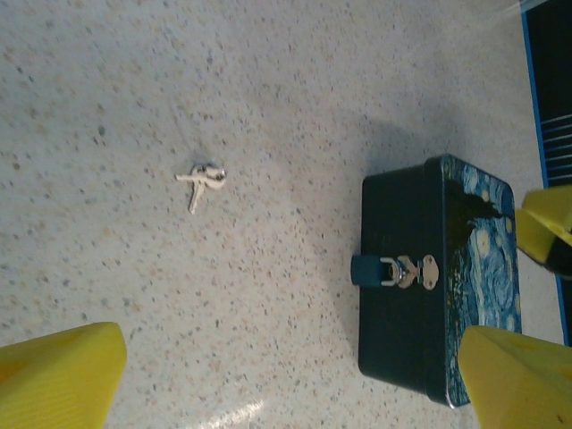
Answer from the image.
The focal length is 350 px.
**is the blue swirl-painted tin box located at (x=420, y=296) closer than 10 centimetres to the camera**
No.

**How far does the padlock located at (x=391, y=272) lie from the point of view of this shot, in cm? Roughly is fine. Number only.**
26

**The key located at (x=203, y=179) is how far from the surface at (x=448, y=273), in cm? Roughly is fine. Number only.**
17

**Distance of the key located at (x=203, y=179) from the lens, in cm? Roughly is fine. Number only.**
21

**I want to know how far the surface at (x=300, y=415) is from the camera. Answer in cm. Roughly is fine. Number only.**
24

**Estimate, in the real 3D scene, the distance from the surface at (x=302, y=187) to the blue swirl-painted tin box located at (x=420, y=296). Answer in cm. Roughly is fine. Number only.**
11

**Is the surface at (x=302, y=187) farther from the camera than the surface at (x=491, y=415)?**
Yes.

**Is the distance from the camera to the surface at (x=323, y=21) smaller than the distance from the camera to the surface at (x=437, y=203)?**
No.

